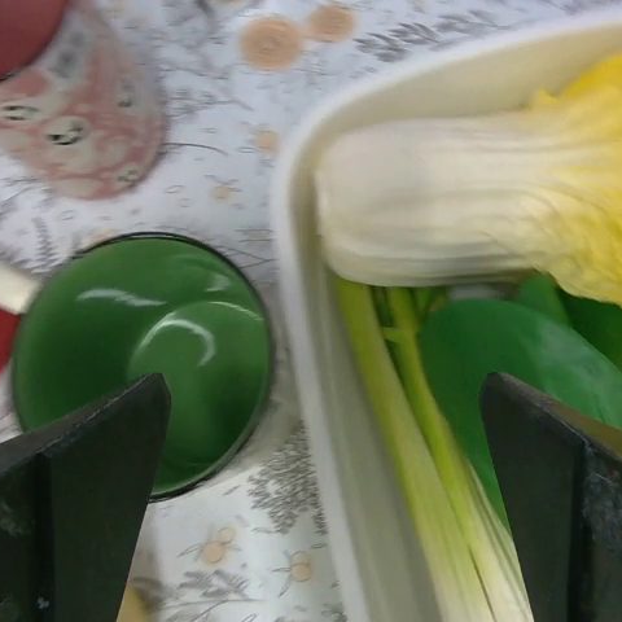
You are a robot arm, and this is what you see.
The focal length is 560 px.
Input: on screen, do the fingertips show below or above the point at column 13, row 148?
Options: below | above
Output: below
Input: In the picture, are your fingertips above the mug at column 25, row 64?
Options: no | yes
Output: no
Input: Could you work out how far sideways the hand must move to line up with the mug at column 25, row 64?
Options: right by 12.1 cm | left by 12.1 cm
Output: left by 12.1 cm
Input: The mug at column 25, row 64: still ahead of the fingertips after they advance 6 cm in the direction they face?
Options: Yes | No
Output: Yes
